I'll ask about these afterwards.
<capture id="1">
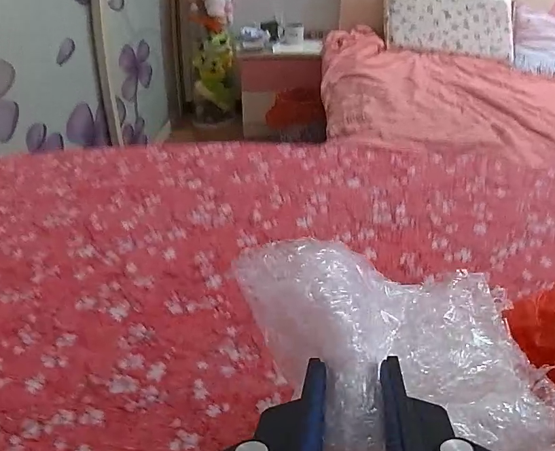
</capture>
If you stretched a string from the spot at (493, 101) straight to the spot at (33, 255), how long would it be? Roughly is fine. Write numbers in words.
Fifty-eight inches

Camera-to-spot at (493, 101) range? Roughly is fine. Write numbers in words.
Fifty-two inches

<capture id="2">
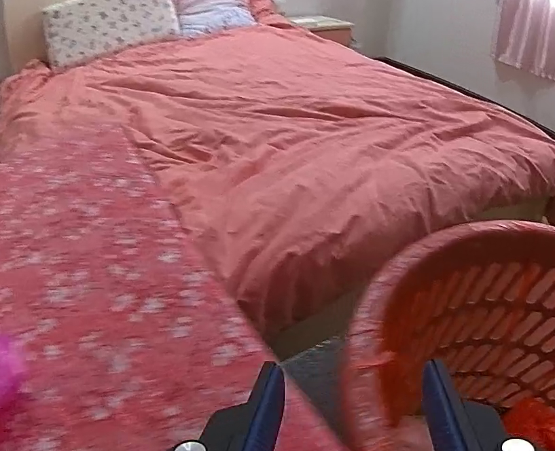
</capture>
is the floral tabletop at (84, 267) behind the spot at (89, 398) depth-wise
Yes

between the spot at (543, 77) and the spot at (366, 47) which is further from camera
The spot at (366, 47)

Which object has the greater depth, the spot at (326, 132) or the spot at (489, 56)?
The spot at (489, 56)

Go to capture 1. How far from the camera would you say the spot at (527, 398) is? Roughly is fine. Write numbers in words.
Four inches

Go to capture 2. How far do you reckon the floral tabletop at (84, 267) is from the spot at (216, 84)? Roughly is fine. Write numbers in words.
Forty-nine inches

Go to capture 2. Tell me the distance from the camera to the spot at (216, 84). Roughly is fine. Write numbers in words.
Fifty-five inches

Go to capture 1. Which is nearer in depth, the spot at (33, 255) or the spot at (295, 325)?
The spot at (295, 325)

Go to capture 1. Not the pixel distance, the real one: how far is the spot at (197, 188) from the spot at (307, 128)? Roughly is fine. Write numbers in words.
Sixty-seven inches

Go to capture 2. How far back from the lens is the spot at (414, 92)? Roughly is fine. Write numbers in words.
Forty-nine inches

